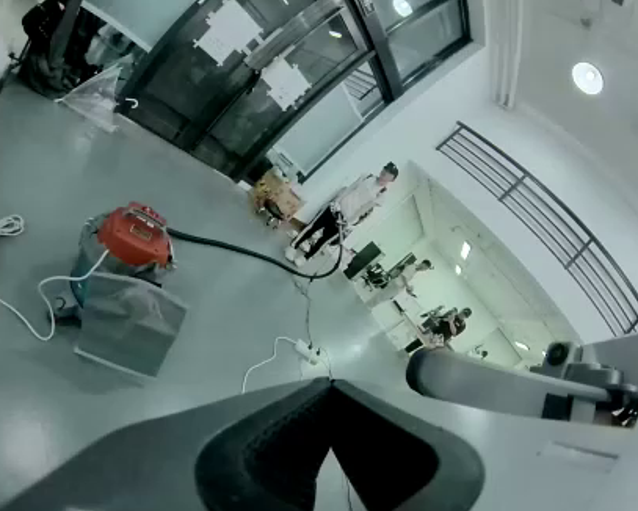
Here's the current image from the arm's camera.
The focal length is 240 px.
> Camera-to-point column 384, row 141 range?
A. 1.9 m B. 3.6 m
B
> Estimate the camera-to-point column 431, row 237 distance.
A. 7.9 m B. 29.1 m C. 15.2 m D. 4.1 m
A
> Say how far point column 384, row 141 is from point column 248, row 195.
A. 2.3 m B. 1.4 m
A
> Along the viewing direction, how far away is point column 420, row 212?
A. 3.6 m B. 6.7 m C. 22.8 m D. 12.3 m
B
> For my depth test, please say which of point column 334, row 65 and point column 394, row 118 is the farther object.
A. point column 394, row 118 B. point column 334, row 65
A
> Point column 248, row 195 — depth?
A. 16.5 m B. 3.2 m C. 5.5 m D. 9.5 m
B
